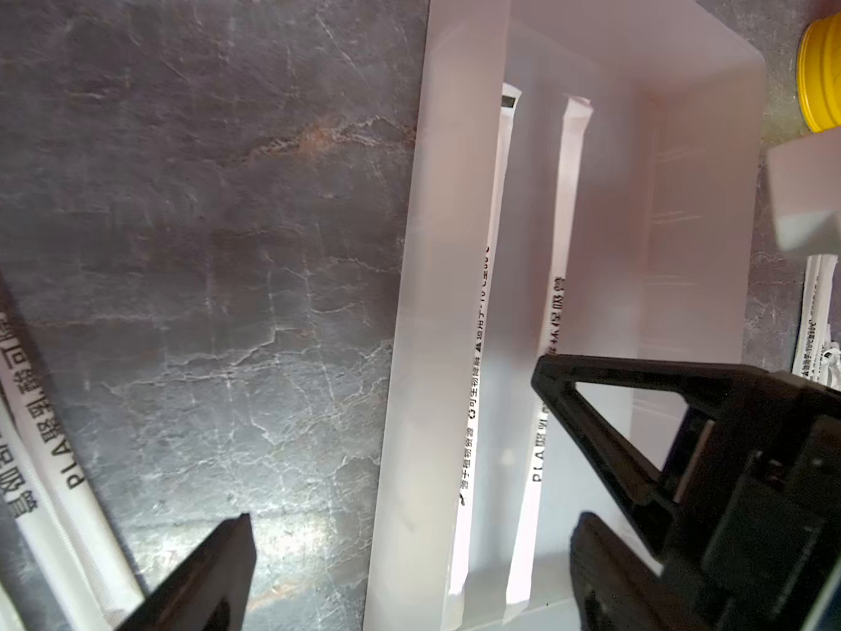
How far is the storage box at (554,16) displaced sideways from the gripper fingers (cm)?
Right: 7.1 cm.
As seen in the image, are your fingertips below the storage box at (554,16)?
Yes.
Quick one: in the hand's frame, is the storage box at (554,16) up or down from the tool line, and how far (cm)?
Up: 11.4 cm.
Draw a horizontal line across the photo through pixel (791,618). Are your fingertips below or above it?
Above.
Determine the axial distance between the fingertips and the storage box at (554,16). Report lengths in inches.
6.9 in.
